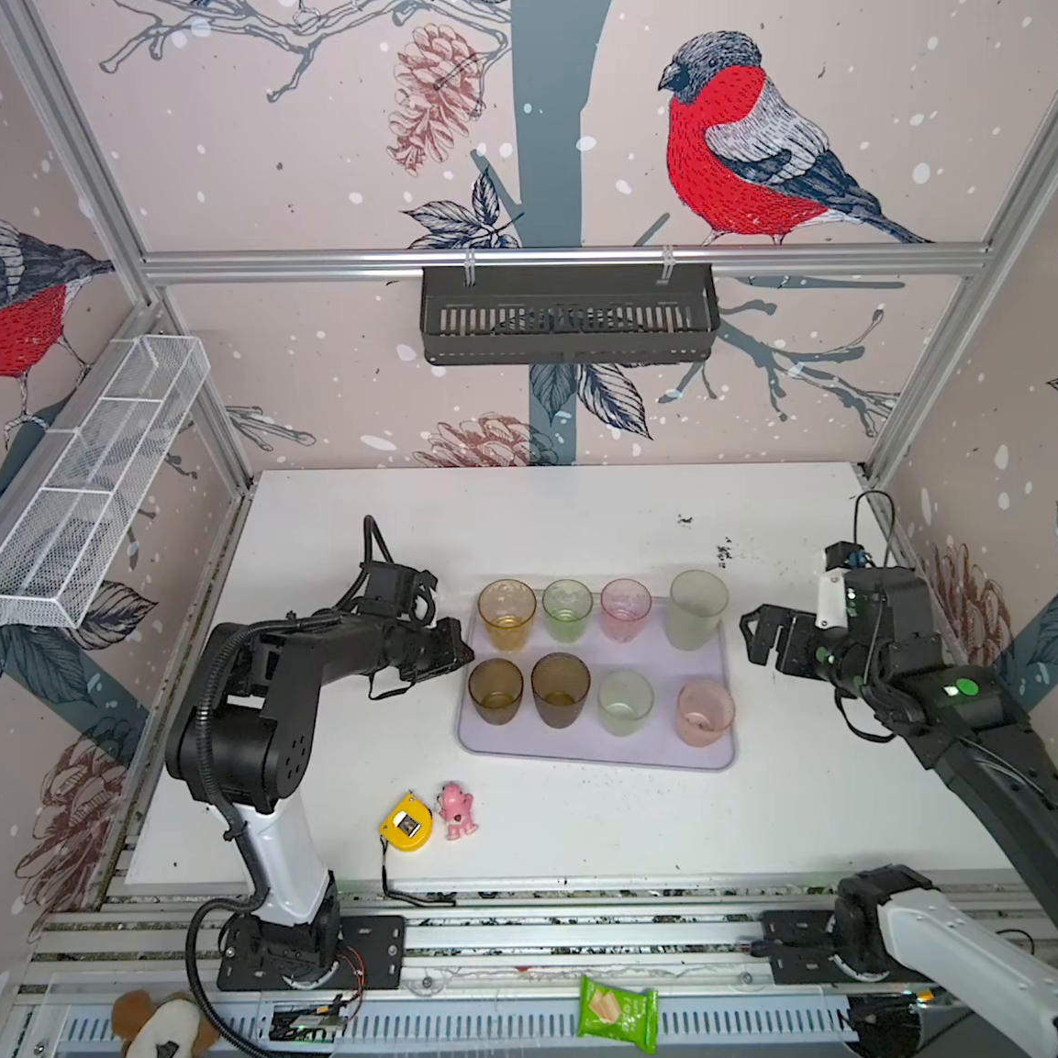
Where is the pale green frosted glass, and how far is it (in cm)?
(694, 598), 93.1 cm
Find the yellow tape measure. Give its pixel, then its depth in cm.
(410, 823), 81.2 cm
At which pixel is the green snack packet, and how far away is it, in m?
(599, 1007), 0.696 m
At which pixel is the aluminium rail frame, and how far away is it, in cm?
(600, 972), 73.5 cm
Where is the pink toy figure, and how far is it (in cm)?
(458, 809), 83.0 cm
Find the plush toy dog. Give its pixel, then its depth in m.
(166, 1046), 0.666 m
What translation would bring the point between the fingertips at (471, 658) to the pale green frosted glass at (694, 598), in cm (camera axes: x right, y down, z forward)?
31.5, -9.3, -5.2
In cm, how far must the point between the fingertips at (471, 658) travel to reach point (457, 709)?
8.5
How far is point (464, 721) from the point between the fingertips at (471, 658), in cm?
10.0
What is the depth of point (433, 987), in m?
0.727
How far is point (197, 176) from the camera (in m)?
0.867
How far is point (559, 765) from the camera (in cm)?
88.6
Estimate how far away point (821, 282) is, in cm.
99.3
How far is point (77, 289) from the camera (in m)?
0.850
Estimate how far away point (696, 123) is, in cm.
84.0
